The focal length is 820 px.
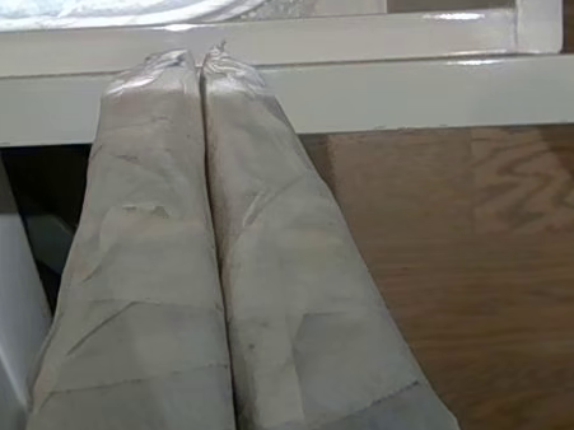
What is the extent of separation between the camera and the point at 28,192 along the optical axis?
564mm

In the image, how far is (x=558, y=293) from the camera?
2.866 ft

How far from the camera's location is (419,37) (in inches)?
10.55

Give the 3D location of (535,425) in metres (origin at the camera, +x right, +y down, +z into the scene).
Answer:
(0.238, 0.205, 0.890)

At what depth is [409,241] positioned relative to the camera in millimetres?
840

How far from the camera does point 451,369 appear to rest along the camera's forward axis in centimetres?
86.7

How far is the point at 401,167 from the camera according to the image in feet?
2.72

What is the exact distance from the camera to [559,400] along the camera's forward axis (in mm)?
891

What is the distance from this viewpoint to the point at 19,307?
553 mm

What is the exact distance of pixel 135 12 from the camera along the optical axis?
0.36 metres

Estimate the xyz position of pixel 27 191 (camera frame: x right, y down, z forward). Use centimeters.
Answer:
(-18.5, -1.5, 56.4)

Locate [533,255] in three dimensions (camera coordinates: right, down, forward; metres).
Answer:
(0.235, 0.036, 0.863)
